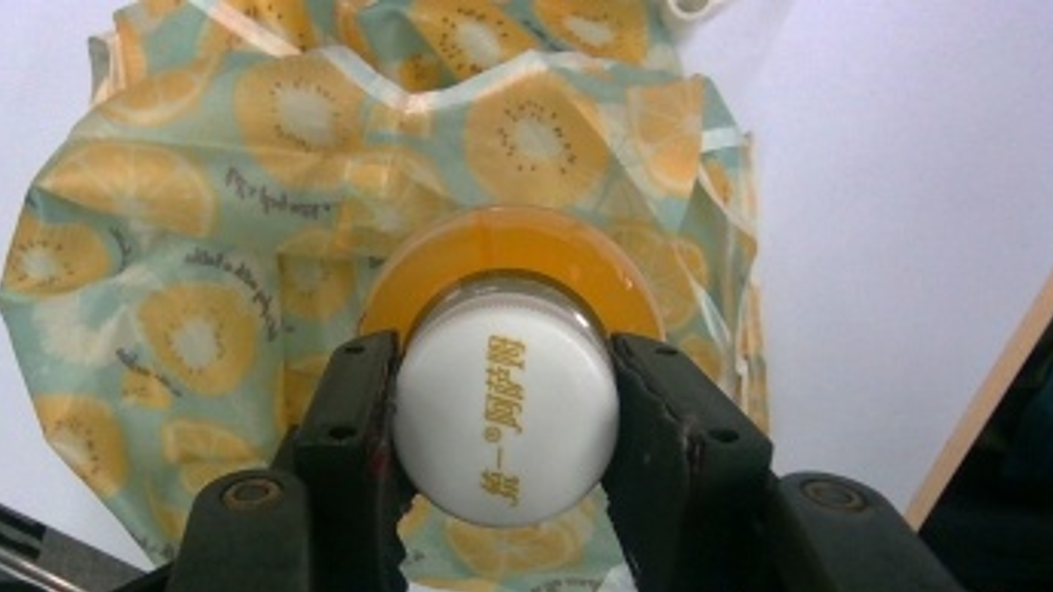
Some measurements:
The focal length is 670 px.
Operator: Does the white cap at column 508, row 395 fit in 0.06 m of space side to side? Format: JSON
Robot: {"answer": true}
